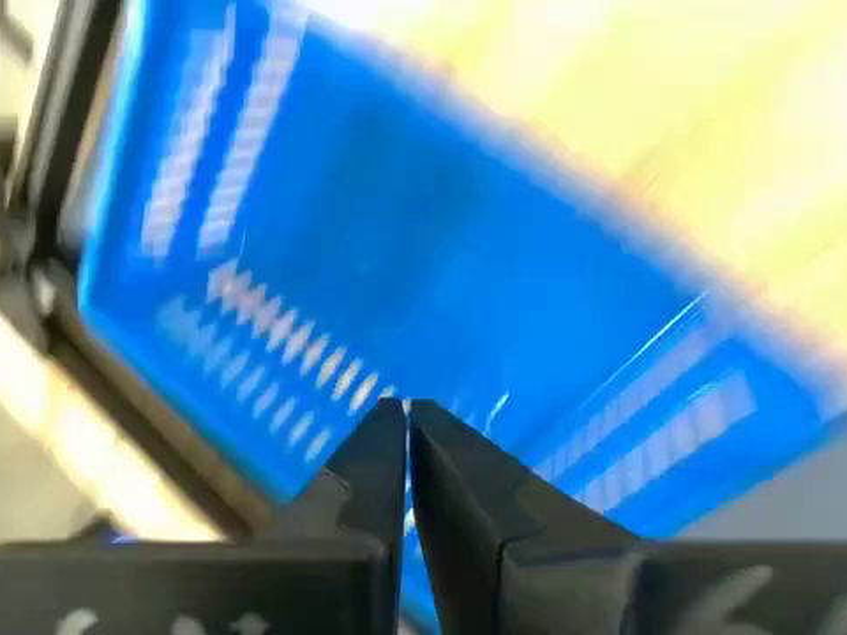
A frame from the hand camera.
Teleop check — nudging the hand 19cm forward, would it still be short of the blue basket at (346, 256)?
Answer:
no
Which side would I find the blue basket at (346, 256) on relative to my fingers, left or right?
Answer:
left
